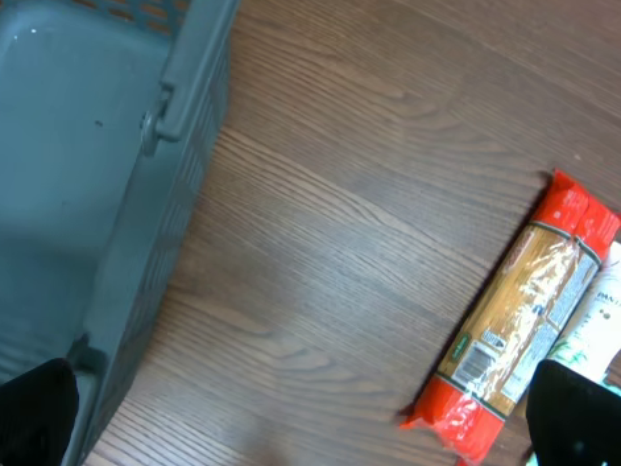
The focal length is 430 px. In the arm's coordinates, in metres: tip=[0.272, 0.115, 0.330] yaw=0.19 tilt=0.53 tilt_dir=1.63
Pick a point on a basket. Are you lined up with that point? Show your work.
Basket: pixel (49, 94)
Spot straight below the gripper: (268, 290)
Error right in the picture ≈ -0.217 m
Error up in the picture ≈ 0.190 m
Picture right, in the arm's axes = (cos(yaw), sin(yaw)) = (cos(0.19), sin(0.19)) = (0.982, 0.189)
Picture up, in the arm's axes = (-sin(yaw), cos(yaw)) = (-0.189, 0.982)
Move = error right * picture right + error up * picture up = -0.217 * (0.982, 0.189) + 0.190 * (-0.189, 0.982) = (-0.249, 0.146) m
New position = tip + move = (0.272, 0.115) + (-0.249, 0.146) = (0.023, 0.261) m
Distance to move = sqrt((-0.249)^2 + 0.146^2) = 0.289 m
Lined up (within 0.02 m)? 0.289 >= 0.02, so no
